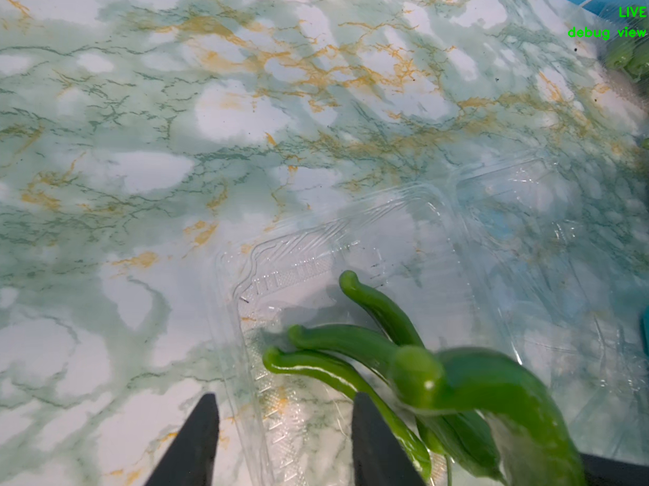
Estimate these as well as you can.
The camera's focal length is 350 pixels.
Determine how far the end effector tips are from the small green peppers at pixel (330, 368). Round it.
10 centimetres
